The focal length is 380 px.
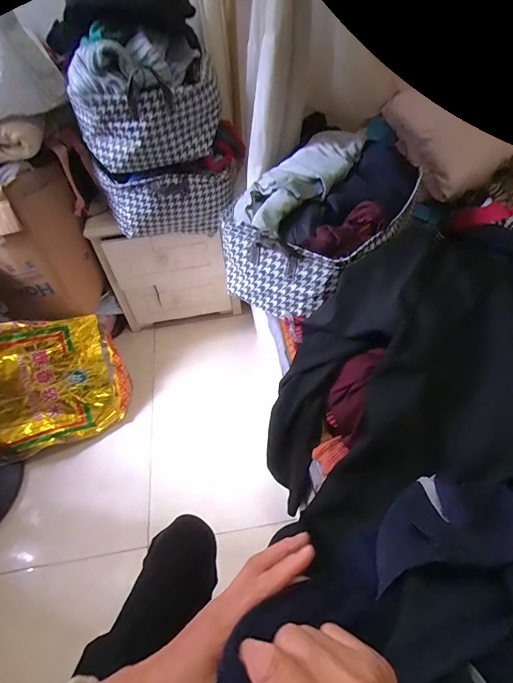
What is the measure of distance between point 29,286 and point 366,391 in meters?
1.117

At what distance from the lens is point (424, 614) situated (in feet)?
1.129

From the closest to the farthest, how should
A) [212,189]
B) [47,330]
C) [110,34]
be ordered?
[110,34]
[212,189]
[47,330]

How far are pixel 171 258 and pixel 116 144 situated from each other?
42.3 centimetres

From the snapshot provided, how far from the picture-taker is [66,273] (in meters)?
1.383

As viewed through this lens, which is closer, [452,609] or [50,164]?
[452,609]

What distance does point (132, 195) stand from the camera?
1016mm

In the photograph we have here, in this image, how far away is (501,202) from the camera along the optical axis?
94.4cm

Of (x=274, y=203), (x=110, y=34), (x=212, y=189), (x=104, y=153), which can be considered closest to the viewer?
(x=274, y=203)

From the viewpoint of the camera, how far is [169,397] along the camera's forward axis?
1386 millimetres

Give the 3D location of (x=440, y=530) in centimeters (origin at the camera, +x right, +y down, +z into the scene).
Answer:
(19.6, 20.1, 40.4)

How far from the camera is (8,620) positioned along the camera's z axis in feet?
3.301

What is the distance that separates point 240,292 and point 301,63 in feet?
1.643

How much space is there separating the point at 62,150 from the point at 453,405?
3.818ft

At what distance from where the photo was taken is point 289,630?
0.258 metres

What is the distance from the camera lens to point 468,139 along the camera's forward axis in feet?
3.845

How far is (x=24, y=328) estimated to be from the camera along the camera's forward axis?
3.792 ft

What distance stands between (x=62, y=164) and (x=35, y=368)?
61.7cm

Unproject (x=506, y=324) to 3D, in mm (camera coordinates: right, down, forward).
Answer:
(351, -24, 533)

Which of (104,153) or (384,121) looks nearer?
(104,153)

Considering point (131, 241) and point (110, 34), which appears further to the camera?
point (131, 241)

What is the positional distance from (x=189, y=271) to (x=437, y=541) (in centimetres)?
117.4

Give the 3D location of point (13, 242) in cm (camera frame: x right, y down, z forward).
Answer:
(-75.0, -30.7, 117.0)
